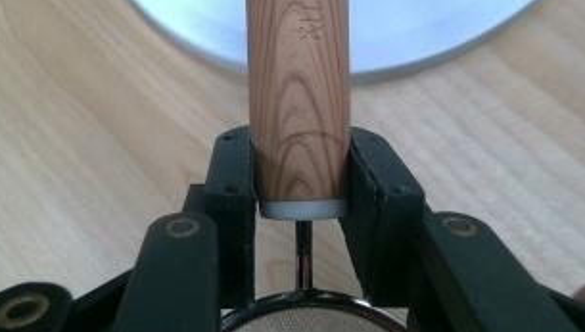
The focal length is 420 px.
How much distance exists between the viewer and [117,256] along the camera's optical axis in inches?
6.23

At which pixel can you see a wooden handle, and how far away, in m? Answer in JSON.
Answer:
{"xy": [298, 43], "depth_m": 0.090}

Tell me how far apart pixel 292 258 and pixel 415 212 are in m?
0.082

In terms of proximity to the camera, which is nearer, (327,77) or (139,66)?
(327,77)

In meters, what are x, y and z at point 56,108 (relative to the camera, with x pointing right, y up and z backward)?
(-0.098, 0.024, -0.167)

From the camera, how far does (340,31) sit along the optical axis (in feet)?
0.305

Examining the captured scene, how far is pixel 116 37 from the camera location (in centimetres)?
16.7

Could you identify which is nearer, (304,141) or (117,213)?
(304,141)

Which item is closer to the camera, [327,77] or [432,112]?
[327,77]

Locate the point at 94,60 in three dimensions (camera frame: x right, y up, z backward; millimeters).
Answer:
(-82, 44, -167)

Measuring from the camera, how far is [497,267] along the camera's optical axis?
64 millimetres

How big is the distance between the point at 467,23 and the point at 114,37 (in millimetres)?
136

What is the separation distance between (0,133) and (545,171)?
211mm

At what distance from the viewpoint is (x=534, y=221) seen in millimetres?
144

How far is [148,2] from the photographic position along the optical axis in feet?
0.507

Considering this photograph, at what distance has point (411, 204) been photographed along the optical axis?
0.248ft

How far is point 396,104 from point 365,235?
0.082 metres

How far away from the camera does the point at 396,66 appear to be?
143 mm
